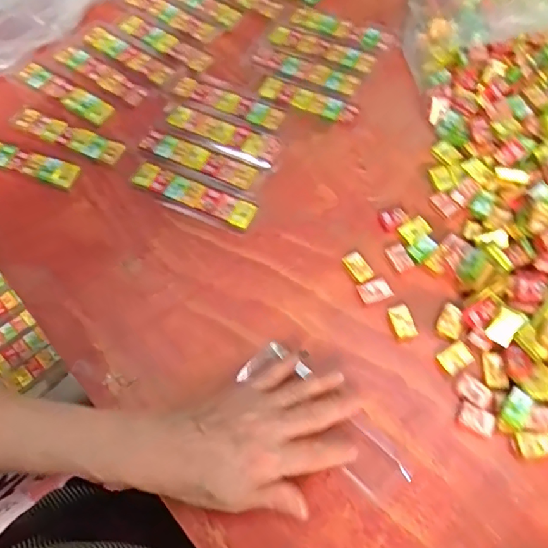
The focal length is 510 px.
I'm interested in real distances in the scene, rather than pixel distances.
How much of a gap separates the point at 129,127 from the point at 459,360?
1.229 feet

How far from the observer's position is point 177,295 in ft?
1.415

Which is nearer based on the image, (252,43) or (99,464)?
(99,464)

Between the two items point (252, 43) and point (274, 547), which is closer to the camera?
point (274, 547)

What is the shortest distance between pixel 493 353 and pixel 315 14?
1.391ft

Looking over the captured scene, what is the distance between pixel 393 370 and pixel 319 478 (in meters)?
0.099

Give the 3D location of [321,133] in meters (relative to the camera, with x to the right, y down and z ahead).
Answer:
(0.047, -0.140, 0.506)

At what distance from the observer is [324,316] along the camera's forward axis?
42.8cm

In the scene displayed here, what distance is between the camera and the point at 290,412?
0.355 metres

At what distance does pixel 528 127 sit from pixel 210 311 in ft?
1.120

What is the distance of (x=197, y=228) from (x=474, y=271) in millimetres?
240

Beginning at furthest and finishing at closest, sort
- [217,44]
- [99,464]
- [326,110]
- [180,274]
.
[217,44] > [326,110] > [180,274] > [99,464]

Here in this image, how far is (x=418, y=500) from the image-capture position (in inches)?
14.14

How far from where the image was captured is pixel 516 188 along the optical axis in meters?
0.450

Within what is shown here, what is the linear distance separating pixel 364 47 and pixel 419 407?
0.390m

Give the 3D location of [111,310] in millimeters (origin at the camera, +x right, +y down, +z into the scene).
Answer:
(-136, 30, 426)

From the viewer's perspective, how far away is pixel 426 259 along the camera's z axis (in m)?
0.438

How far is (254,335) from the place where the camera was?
0.421 meters

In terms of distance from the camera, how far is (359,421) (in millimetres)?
373

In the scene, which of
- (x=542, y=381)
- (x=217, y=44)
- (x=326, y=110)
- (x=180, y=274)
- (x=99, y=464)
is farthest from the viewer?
(x=217, y=44)

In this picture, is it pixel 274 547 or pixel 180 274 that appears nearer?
pixel 274 547

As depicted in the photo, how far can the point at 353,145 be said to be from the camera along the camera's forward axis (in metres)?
0.503

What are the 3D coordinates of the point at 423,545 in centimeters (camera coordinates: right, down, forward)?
(10.2, 18.4, 34.6)
